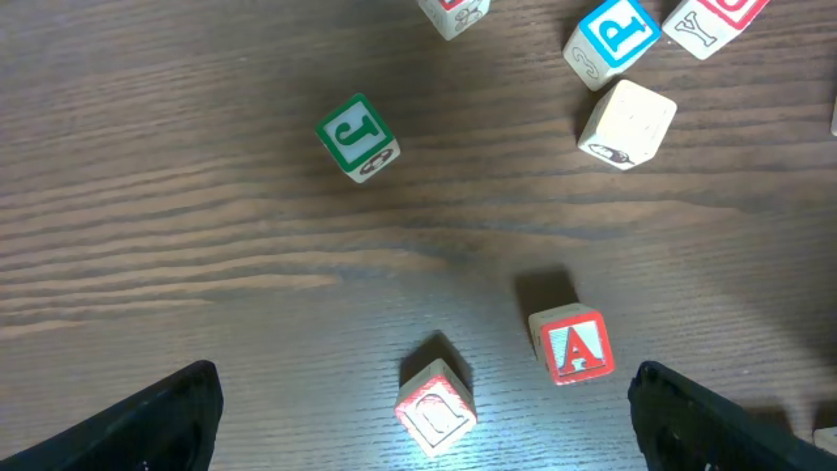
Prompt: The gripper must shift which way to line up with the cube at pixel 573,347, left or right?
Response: Right

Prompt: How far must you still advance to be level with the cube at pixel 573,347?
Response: 8.5 centimetres

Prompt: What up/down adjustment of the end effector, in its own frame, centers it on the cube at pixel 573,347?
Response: Down: 6.2 centimetres

